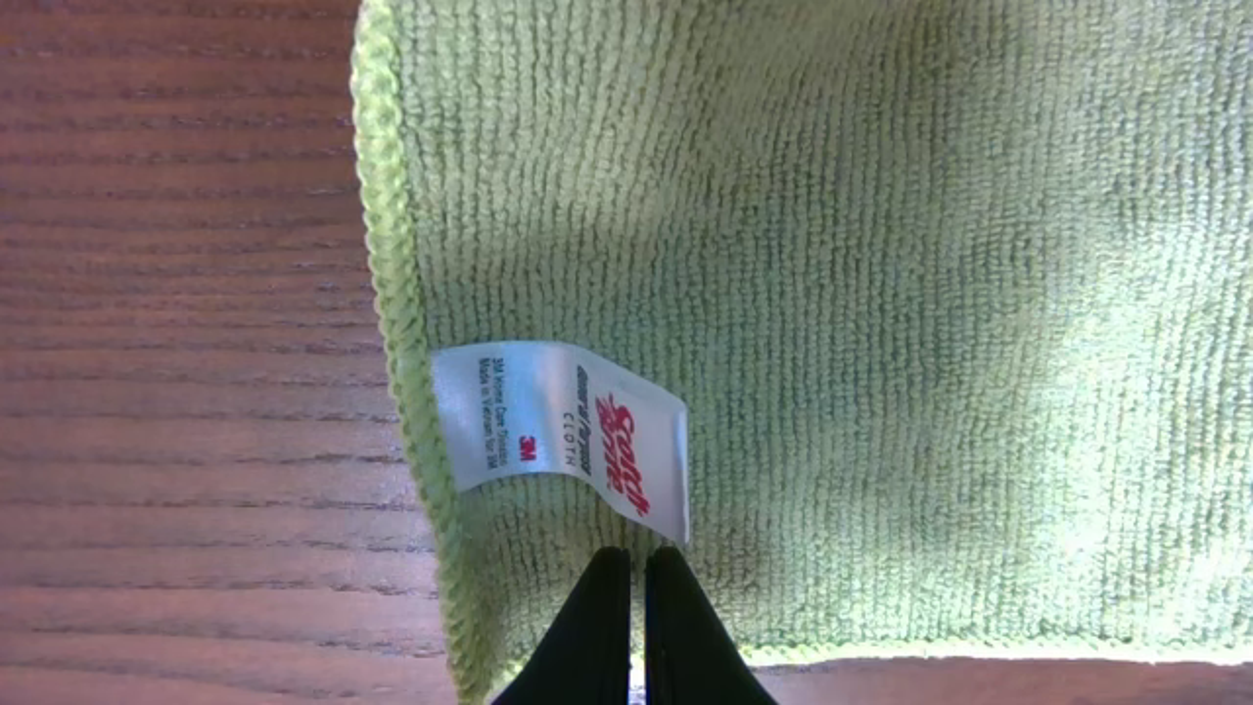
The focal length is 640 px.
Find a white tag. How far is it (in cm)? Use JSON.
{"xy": [564, 435], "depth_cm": 9.4}
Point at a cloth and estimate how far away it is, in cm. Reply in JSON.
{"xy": [881, 294], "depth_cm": 9.1}
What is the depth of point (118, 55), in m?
0.087
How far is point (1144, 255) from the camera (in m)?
0.090
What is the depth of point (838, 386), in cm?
9.3
